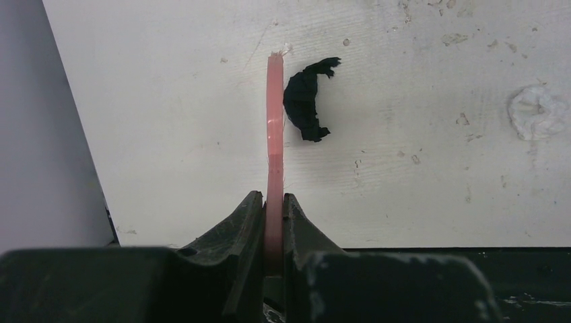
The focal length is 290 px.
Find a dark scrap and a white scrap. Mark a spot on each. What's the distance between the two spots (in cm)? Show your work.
Dark scrap: at (306, 101), depth ≈ 31.6 cm
White scrap: at (539, 113), depth ≈ 27.2 cm
Gap across the image ≈ 21.8 cm
Depth gap = 31.6 - 27.2 = 4.4 cm
Straight-line distance = sqrt(gap across the image^2 + depth gap^2) = sqrt(21.8^2 + 4.4^2) = 22.2 cm
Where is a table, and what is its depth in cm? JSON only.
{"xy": [168, 101], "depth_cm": 36.3}
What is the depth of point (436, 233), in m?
0.333
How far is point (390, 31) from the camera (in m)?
0.287
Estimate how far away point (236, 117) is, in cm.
34.9
